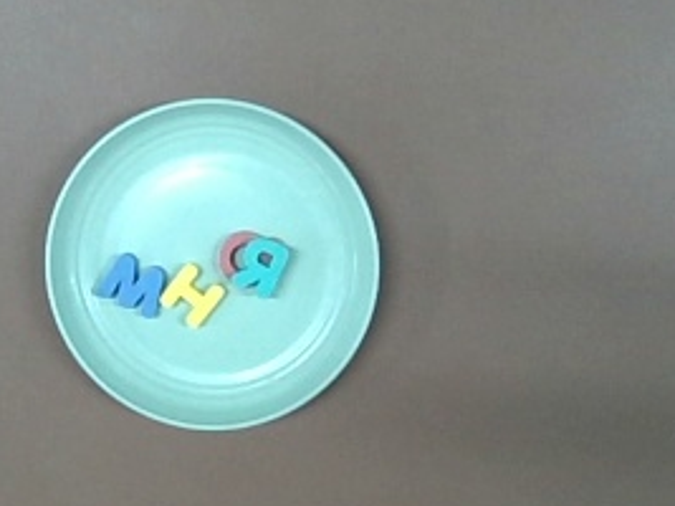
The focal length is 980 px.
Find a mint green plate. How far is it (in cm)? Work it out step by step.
Location: (168, 173)
Endpoints: (94, 146), (331, 384)
Size in pixels = √((331 - 94)² + (384 - 146)²) = 336 px
True size ≈ 20.1 cm
Depth = focal length · true size / size in pixels = 980 · 20.1 / 336 = 58.6 cm
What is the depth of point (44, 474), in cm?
63.6
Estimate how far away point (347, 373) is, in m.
0.613
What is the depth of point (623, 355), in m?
0.600
